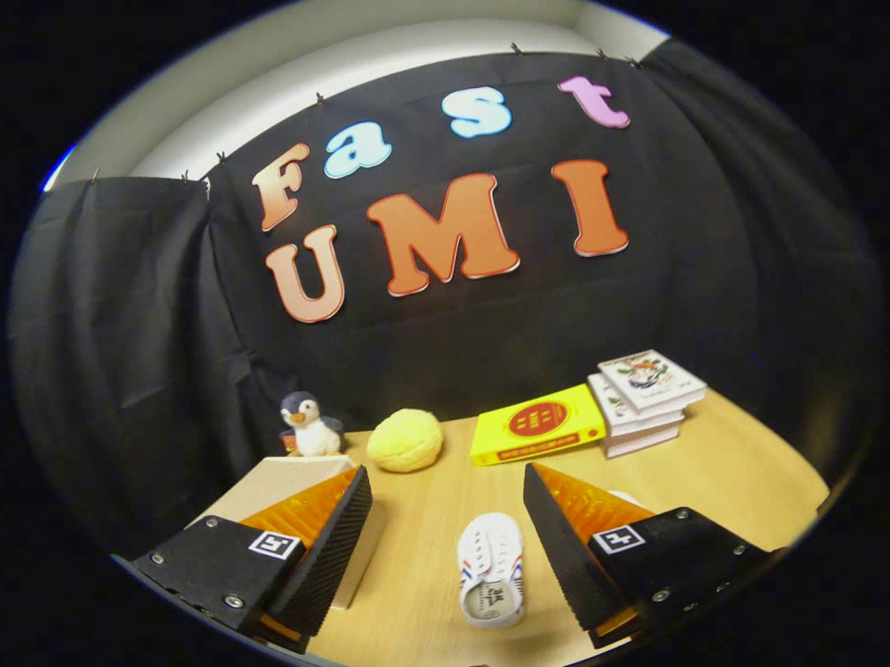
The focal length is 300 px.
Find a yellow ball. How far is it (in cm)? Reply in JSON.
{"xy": [403, 447], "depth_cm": 57.7}
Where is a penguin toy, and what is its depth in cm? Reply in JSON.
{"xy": [317, 429], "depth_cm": 69.4}
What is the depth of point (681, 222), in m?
0.62
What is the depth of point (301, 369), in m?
1.02
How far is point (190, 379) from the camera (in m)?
0.81
